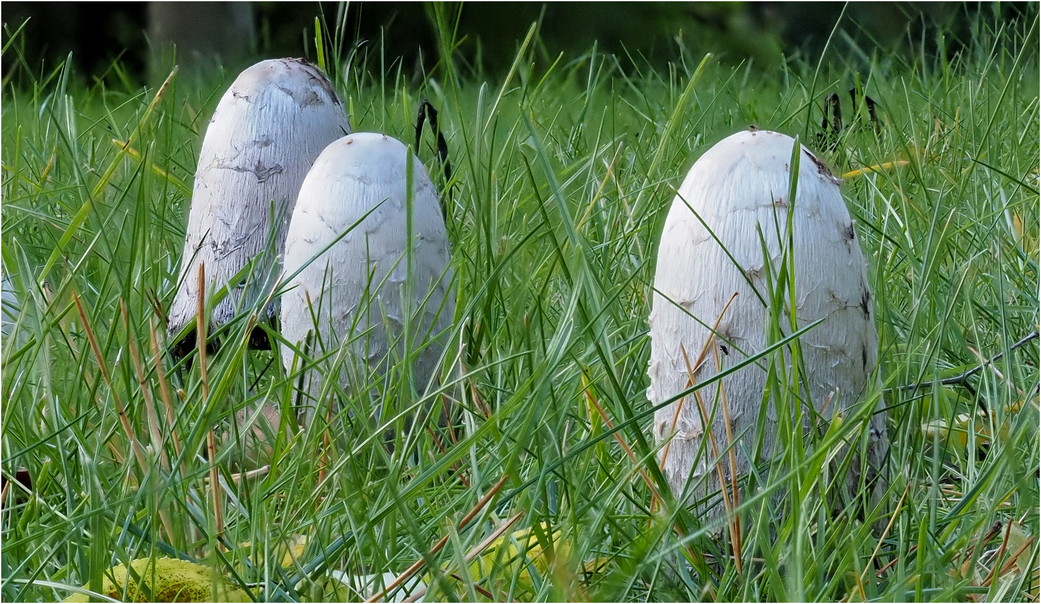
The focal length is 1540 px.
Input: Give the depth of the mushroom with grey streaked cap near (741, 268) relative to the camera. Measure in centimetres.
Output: 39.6 cm
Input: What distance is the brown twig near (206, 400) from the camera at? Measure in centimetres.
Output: 41.5 cm
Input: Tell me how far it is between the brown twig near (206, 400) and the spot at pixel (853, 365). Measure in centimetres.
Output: 17.3 cm
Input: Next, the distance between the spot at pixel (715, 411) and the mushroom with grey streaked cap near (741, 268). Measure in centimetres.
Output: 3.8 cm
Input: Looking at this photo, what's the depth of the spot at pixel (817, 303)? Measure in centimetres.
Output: 39.7 cm
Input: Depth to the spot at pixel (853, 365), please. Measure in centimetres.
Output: 40.7 cm
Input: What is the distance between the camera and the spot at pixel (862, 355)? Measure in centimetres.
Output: 40.9 cm
